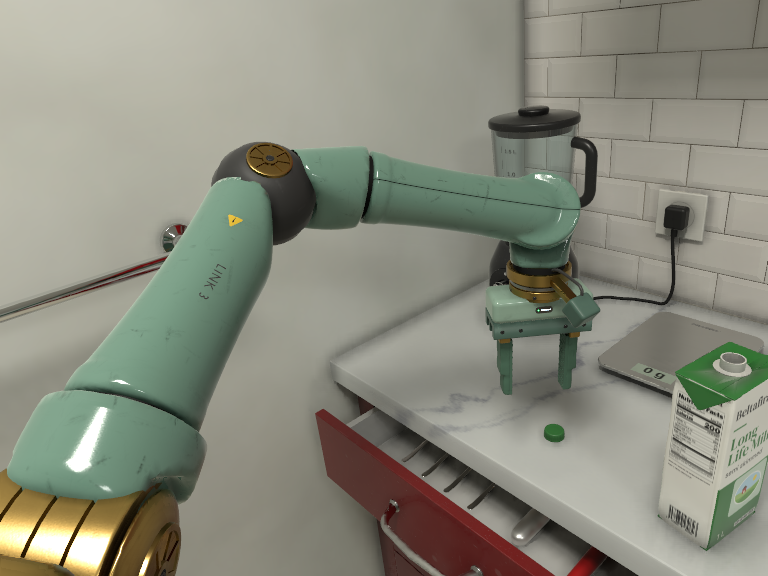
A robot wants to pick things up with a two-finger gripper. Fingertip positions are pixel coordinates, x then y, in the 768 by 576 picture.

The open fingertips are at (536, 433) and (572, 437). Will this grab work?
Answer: Yes

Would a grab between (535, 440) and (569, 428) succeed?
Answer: Yes

